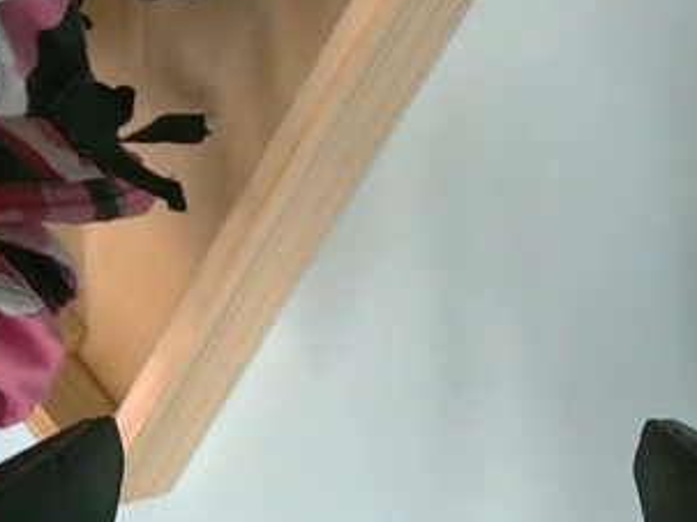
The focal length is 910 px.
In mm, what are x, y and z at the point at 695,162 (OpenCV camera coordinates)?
(128, -36, 331)

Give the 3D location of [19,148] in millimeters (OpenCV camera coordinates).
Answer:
(-116, -39, 328)

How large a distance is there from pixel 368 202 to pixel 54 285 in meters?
0.15

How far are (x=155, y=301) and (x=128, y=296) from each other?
2.1cm

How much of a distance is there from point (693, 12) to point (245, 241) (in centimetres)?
19.8

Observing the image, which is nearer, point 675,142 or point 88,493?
point 88,493

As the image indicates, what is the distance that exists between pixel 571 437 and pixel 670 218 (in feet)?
0.31

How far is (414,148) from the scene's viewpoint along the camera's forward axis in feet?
1.32

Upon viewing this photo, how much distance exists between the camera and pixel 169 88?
1.578 ft

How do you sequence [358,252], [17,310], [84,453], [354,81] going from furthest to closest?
1. [358,252]
2. [354,81]
3. [17,310]
4. [84,453]

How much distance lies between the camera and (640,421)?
0.34m

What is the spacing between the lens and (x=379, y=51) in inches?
14.79

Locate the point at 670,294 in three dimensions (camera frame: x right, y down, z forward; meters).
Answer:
(0.121, 0.013, 0.334)

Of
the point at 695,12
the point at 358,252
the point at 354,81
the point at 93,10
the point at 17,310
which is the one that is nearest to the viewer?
the point at 17,310

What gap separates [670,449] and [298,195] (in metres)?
0.28

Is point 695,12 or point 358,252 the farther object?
point 358,252

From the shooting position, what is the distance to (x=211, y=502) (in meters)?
0.46

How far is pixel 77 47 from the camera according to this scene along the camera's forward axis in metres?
0.29

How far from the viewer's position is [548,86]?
36.7cm

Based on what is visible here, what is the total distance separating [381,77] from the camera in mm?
386

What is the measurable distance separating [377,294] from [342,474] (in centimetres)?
8.6

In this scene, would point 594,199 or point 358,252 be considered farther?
point 358,252

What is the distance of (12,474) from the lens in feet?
0.38
